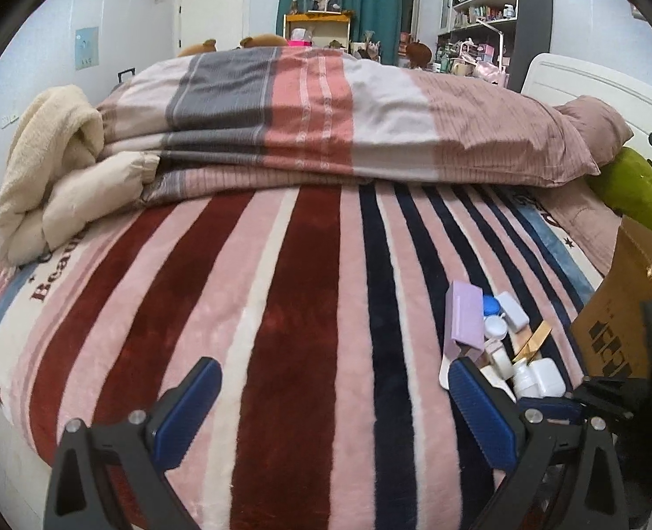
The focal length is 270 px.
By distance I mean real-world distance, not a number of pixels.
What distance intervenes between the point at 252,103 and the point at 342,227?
0.292 metres

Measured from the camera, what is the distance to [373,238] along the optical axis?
0.370 meters

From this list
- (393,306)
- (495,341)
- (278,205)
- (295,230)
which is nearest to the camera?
(495,341)

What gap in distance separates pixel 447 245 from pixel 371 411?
10.73 inches

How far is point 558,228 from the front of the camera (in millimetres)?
446

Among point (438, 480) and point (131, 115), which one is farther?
point (131, 115)

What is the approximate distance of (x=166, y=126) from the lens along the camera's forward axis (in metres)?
0.398

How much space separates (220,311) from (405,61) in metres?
2.873

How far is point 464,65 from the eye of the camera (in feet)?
3.657

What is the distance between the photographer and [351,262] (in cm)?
32.8

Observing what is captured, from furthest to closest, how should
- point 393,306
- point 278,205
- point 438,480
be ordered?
point 278,205 > point 393,306 > point 438,480

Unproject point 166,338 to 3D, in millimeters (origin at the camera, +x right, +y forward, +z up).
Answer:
(-159, 228, -70)

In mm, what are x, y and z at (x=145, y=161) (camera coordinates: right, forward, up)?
(-318, 373, 186)

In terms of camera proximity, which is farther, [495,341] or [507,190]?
[507,190]

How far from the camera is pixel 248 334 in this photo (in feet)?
0.793

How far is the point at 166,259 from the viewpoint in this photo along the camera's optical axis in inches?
12.25

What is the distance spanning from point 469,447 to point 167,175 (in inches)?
22.60

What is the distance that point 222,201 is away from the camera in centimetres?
42.9

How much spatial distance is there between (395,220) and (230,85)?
42.1cm

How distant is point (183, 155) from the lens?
16.31 inches

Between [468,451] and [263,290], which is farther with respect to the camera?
[263,290]

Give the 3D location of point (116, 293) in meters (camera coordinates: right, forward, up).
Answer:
(-0.263, 0.263, -0.031)

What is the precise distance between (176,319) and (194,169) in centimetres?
30.0
